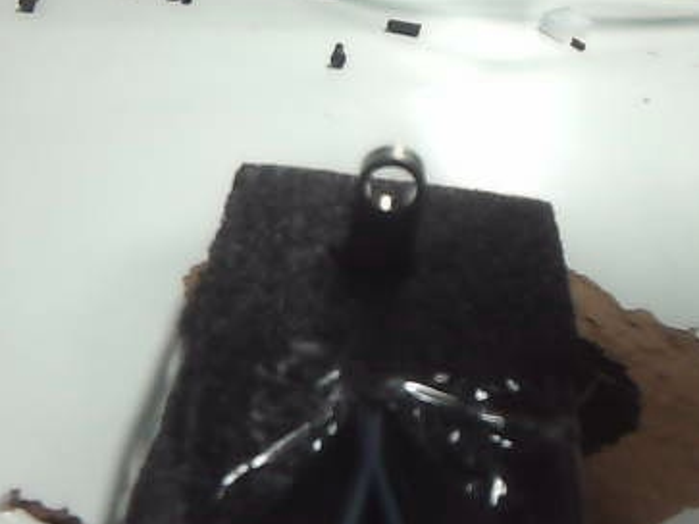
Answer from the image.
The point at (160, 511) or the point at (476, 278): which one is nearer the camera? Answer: The point at (160, 511).
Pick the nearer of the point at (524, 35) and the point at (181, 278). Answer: The point at (181, 278).
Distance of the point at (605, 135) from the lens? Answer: 26.3cm.
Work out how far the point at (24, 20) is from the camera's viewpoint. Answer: 27.9cm.
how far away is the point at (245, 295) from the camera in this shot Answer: 15.1cm.
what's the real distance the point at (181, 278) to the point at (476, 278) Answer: 7.3cm.
